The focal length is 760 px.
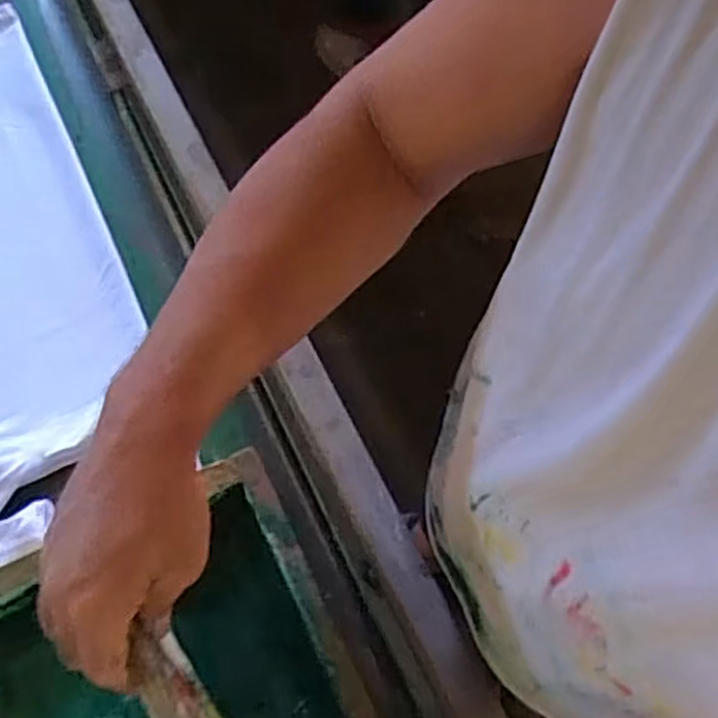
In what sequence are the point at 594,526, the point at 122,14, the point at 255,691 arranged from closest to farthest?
the point at 594,526
the point at 255,691
the point at 122,14

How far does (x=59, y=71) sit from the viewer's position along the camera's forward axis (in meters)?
0.758

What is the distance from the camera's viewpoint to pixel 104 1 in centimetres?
80.9

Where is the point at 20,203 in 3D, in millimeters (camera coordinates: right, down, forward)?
(-316, -146, 692)

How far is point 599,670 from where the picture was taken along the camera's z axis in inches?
15.07

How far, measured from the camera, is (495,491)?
16.27 inches

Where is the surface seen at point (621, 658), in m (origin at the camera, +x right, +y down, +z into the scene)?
(0.122, 0.139, 0.366)

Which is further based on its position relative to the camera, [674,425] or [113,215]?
[113,215]

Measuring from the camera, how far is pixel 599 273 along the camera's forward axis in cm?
31.7

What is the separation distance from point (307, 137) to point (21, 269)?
0.360 m

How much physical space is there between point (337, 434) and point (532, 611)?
0.821ft

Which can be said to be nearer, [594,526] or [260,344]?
[594,526]

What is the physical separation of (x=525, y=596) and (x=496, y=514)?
44 millimetres

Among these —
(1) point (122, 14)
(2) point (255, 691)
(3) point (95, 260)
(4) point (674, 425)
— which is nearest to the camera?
(4) point (674, 425)

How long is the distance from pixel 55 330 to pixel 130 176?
18.5 centimetres

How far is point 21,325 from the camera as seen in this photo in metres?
0.646

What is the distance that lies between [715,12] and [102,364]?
0.511m

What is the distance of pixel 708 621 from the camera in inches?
12.43

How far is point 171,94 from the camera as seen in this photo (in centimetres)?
77.0

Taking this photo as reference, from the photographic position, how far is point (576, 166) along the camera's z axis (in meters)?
0.315

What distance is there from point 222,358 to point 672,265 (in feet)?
0.797

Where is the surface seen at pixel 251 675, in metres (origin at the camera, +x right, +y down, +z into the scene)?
(-0.074, 0.212, 0.526)

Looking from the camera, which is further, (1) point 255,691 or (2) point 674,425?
(1) point 255,691
